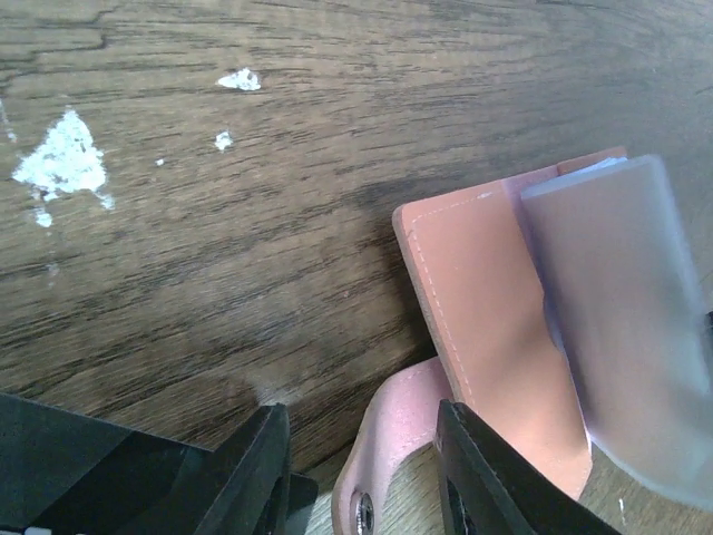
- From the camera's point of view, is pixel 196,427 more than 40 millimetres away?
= yes
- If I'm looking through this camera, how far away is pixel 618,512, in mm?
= 183
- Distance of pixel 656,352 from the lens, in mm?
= 110
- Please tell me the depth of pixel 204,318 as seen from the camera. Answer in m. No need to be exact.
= 0.09
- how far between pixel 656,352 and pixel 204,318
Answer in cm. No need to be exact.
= 11
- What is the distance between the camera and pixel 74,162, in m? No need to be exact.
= 0.08
